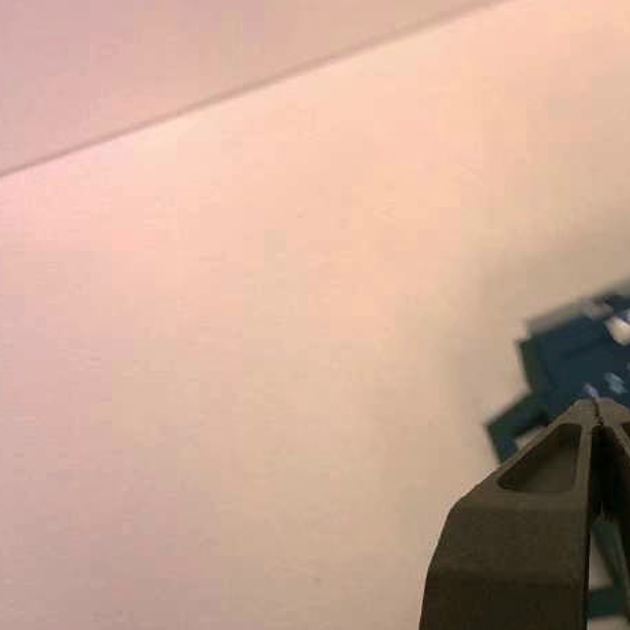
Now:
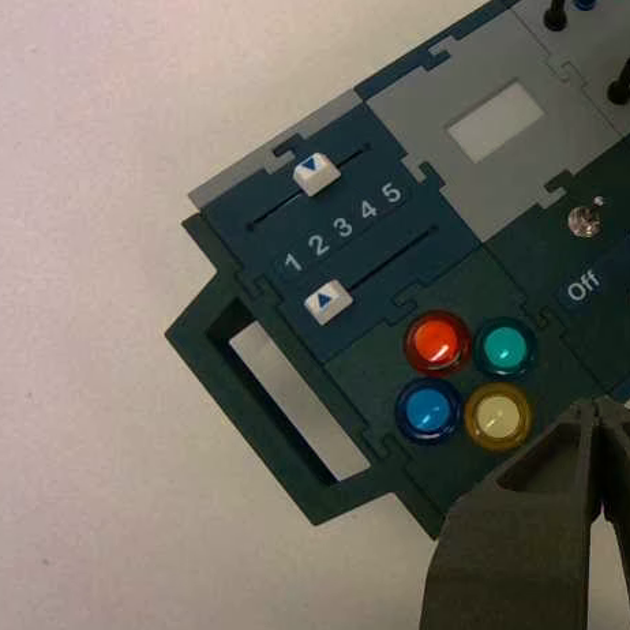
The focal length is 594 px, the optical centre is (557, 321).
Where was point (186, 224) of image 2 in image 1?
[517, 343]
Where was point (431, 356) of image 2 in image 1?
out of view
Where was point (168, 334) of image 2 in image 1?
[488, 426]
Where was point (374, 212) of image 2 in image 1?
out of view
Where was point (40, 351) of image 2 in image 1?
[361, 407]
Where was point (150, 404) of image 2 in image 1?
[425, 473]
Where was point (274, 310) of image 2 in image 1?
hidden
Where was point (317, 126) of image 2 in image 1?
out of view
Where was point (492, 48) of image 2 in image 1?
out of view
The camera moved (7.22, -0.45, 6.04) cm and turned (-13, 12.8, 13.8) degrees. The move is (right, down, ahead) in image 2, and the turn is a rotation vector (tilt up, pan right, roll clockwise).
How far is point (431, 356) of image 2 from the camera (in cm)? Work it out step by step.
In image 1: out of view, so can't triangulate
Estimated depth ≈ 28.2 cm
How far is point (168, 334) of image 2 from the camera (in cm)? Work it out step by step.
In image 1: (488, 426)
Lens distortion: small
Corrected for the turn = (488, 426) rotated by (13, -12.8, -13.8) degrees = (363, 323)
Disparity in x = 363 - 168 = 195 px
Pixels from centre = 363 - 557 = -194 px
Depth = (focal length × move right - pixels from centre × move ahead) / disparity = (594 × 7.22 - (-194) × 6.04) / 195 = (4288.68 - (-1171.76)) / 195 = 5460.44 / 195 = 28.0 cm
